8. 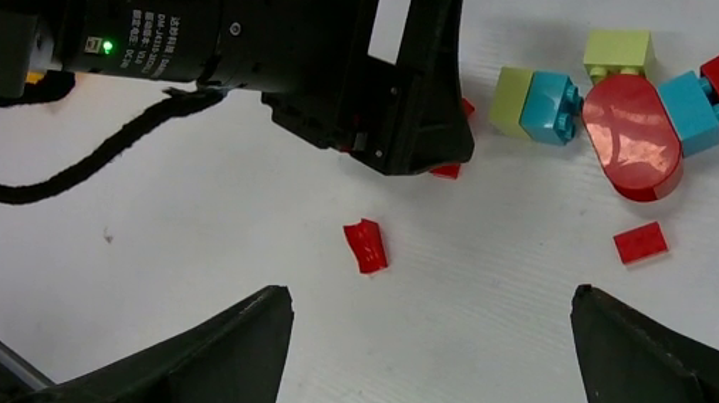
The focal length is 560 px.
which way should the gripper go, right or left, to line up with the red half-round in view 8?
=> Right
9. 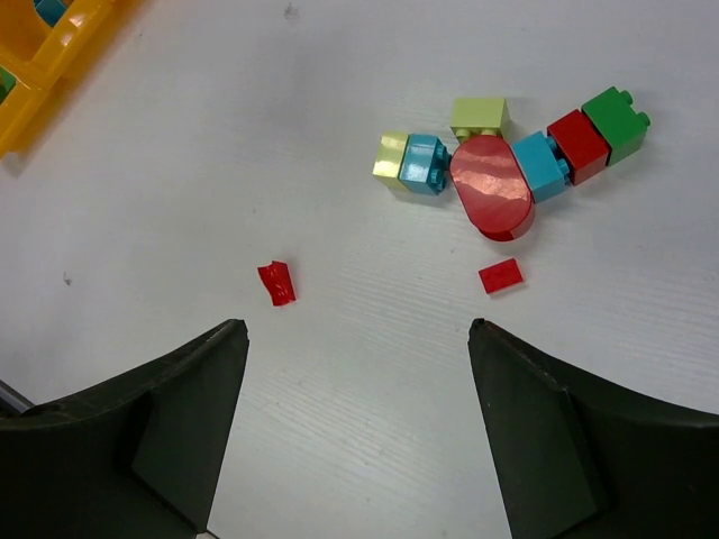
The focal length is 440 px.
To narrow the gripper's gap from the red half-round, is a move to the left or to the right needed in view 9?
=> Right
